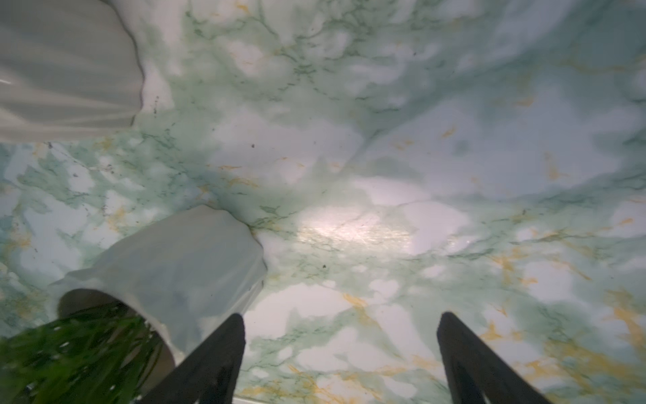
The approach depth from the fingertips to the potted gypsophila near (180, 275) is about 3 cm.
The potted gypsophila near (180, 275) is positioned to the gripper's left.
